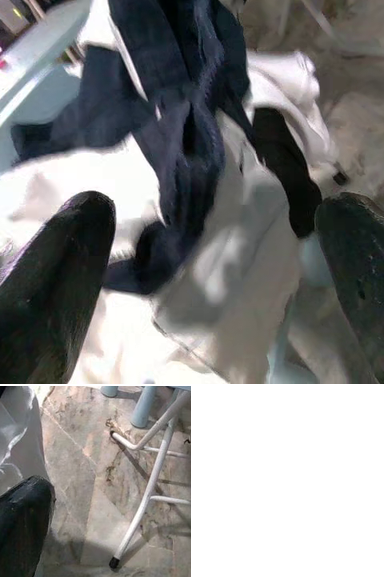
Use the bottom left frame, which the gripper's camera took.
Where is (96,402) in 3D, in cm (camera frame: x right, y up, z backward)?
(0.7, 38.6, -129.3)

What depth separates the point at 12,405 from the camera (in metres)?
0.32

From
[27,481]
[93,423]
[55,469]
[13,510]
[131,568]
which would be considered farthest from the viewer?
[93,423]

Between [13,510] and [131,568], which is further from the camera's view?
[131,568]

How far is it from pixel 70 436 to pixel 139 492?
378mm

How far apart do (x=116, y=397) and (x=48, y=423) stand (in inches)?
15.73

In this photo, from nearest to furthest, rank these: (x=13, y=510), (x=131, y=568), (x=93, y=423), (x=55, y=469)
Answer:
(x=13, y=510), (x=131, y=568), (x=55, y=469), (x=93, y=423)

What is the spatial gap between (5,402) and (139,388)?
1.23 meters

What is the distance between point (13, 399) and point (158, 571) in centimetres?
73.6

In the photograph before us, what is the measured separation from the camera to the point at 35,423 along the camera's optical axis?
0.37 meters

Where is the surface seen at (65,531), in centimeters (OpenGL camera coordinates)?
(-9.5, -16.5, -89.9)

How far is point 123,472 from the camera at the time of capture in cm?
107.1

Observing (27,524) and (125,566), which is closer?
(27,524)

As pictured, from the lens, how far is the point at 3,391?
1.012ft

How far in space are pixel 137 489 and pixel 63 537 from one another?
1.120 ft

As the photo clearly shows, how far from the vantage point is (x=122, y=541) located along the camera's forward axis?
85.0cm

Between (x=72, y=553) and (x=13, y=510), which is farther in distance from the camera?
(x=72, y=553)

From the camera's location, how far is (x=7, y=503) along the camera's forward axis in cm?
7.5

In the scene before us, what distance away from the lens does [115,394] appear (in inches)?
52.81

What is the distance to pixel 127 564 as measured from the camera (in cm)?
86.9

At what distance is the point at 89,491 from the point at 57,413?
426mm

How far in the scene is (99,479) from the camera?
103.3 cm

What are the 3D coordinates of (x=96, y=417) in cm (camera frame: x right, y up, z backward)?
(0.7, 29.5, -123.0)
